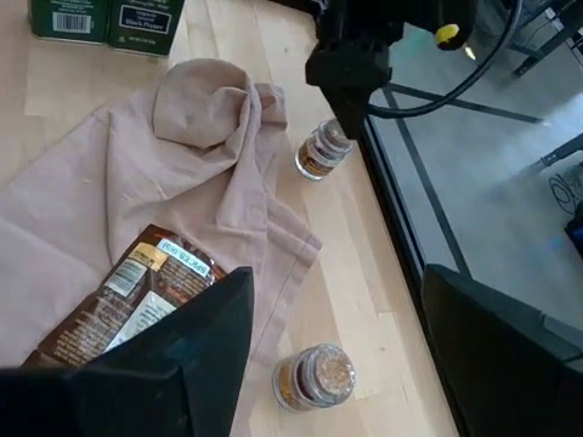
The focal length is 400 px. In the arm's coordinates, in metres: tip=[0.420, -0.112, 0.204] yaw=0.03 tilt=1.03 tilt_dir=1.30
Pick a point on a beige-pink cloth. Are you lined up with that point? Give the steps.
Beige-pink cloth: pixel (95, 244)
Spot straight below the gripper: (177, 402)
Gap right in the image ≈ -0.077 m
Gap up in the image ≈ 0.097 m
Image right, in the arm's axes = (cos(yaw), sin(yaw)) = (cos(0.03), sin(0.03)) = (1.000, 0.030)
Image up, in the arm's axes = (-sin(yaw), cos(yaw)) = (-0.030, 1.000)
Move = gap right × image right + gap up × image up = -0.077 × (1.000, 0.030) + 0.097 × (-0.030, 1.000) = (-0.080, 0.095) m
New position = tip + move = (0.420, -0.112) + (-0.080, 0.095) = (0.340, -0.017) m
Distance to move = √((-0.080)² + 0.095²) = 0.124 m
Lined up (within 0.02 m)? 0.124 ≥ 0.02, so no
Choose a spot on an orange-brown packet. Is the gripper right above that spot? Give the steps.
Orange-brown packet: pixel (124, 305)
Spot straight below the gripper: (177, 402)
Gap right in the image ≈ -0.048 m
Gap up in the image ≈ 0.054 m
Image right, in the arm's axes = (cos(yaw), sin(yaw)) = (cos(0.03), sin(0.03)) = (1.000, 0.030)
Image up, in the arm's axes = (-sin(yaw), cos(yaw)) = (-0.030, 1.000)
Move = gap right × image right + gap up × image up = -0.048 × (1.000, 0.030) + 0.054 × (-0.030, 1.000) = (-0.050, 0.053) m
New position = tip + move = (0.420, -0.112) + (-0.050, 0.053) = (0.370, -0.059) m
Distance to move = √((-0.050)² + 0.053²) = 0.073 m
Lined up (within 0.02 m)? 0.073 ≥ 0.02, so no
